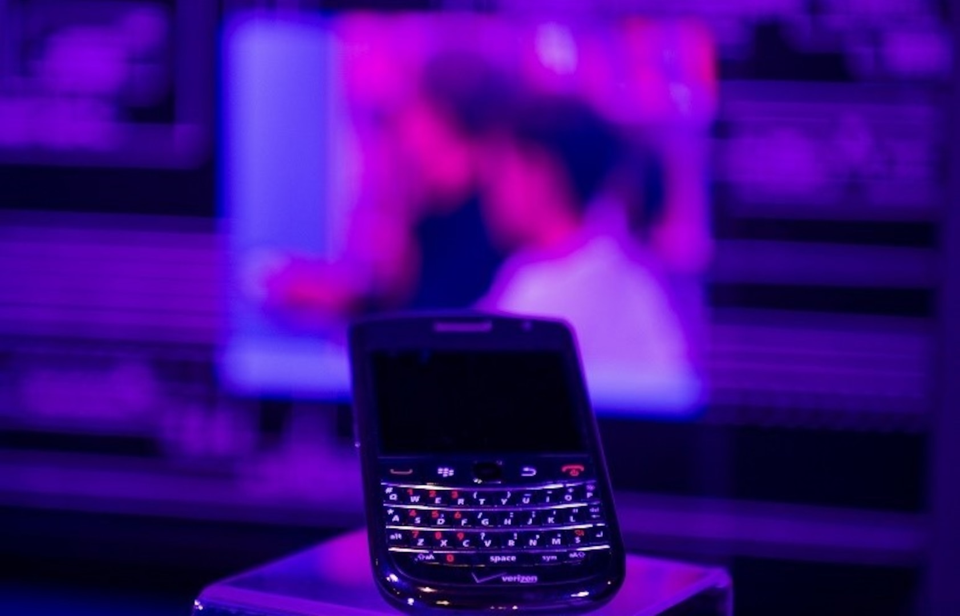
<question>Relative to the camera, is pixel x=703, y=308 nearer than the qwerty keyboard? Yes or no?</question>
<answer>no</answer>
<question>30 cm — is the black smartphone closer than that to the camera? Yes or no?</question>
<answer>no</answer>
<question>i need the depth for the display stand
Measure in cm. Tell me briefly.</question>
<answer>I'd estimate 47.2 cm.</answer>
<question>Which is more close to camera, pixel x=359, y=340 or pixel x=660, y=213? Tell me briefly.</question>
<answer>Pixel x=359, y=340 sits closer.</answer>
